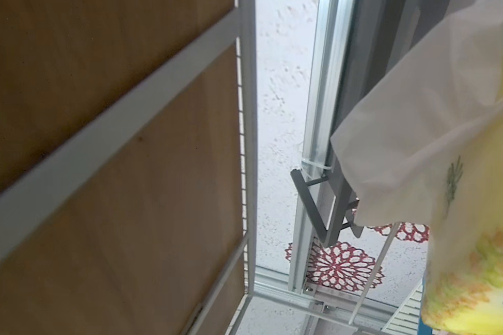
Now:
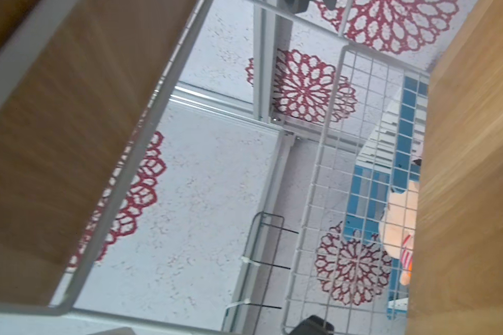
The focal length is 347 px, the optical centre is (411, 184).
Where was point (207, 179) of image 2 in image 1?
out of view
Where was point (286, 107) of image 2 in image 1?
[319, 278]
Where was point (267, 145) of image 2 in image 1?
[298, 315]
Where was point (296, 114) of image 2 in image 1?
[327, 283]
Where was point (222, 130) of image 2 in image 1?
[258, 301]
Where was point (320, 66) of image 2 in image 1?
[351, 250]
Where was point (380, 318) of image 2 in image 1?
out of view
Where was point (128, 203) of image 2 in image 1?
out of view
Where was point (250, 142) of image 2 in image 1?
[282, 313]
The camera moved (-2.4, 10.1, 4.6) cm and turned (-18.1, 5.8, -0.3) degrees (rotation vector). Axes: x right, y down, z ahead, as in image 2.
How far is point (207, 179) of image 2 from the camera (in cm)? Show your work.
Same point in image 1: out of view, so can't triangulate
Depth by eye ≈ 68.6 cm
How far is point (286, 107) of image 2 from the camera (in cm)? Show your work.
Same point in image 1: (319, 278)
Lens distortion: small, but non-square pixels can throw off triangulation
Depth by eye ≈ 73.2 cm
